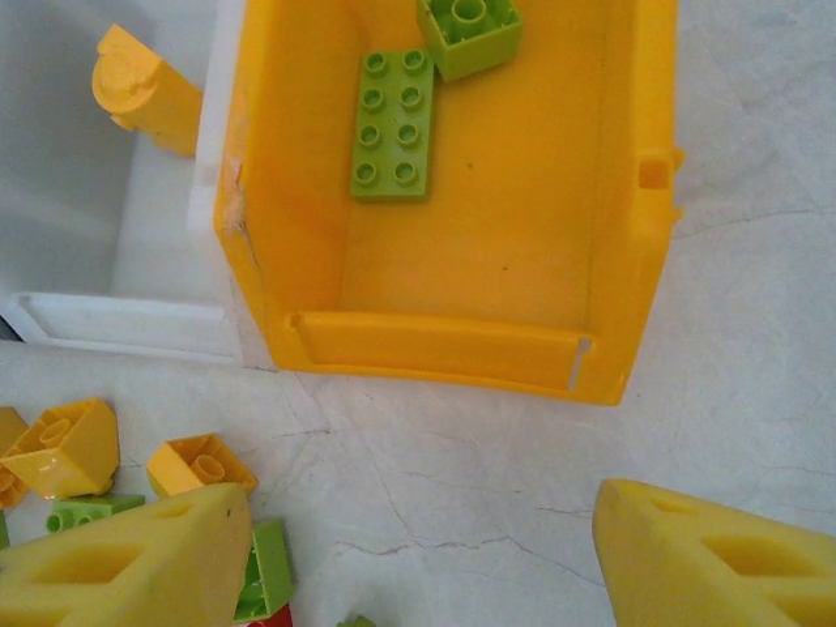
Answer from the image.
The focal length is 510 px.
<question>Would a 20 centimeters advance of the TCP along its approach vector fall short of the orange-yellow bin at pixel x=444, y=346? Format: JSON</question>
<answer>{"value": false}</answer>
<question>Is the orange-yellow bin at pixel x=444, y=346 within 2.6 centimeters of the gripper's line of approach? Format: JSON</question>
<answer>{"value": true}</answer>
